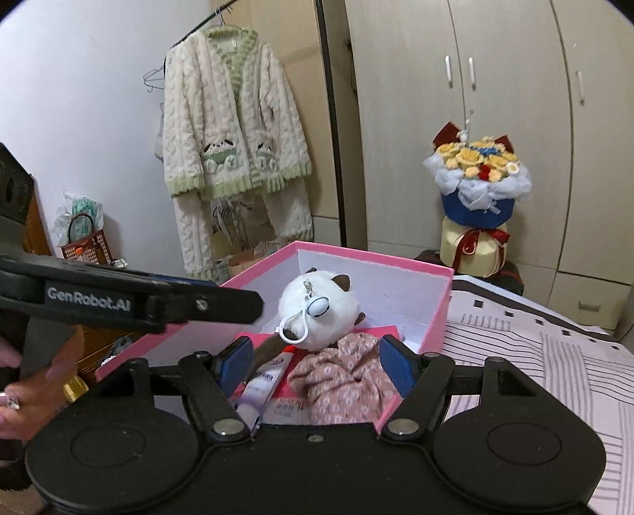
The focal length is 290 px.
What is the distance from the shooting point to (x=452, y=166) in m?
0.590

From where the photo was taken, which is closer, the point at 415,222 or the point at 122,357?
the point at 122,357

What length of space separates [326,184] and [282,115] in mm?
349

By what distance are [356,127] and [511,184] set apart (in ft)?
2.588

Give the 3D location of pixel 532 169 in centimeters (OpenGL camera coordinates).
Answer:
(64.7, 31.5, -66.0)

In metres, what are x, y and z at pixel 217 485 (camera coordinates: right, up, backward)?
(-0.017, -0.037, -0.040)

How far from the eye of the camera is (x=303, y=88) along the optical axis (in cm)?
104.1

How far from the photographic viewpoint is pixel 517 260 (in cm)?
80.4

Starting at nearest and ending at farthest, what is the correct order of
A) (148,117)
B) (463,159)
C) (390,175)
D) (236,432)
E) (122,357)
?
1. (236,432)
2. (122,357)
3. (463,159)
4. (390,175)
5. (148,117)

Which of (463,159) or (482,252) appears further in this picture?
(482,252)

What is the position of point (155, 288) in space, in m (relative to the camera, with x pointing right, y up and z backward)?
(-0.059, -0.005, -0.098)

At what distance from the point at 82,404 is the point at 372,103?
1020mm

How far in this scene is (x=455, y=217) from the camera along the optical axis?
65.4 centimetres

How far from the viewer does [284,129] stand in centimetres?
101.5

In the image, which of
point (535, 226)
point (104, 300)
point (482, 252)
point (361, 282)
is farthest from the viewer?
point (535, 226)

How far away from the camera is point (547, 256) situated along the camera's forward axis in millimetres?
736

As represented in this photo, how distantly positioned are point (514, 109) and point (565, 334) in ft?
2.212

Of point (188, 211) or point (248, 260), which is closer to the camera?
point (188, 211)

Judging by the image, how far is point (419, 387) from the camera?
0.246 feet

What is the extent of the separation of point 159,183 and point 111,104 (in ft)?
1.713

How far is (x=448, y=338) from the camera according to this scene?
0.350 m

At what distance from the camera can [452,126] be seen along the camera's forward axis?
0.643 meters

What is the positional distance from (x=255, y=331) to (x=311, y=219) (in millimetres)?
1012
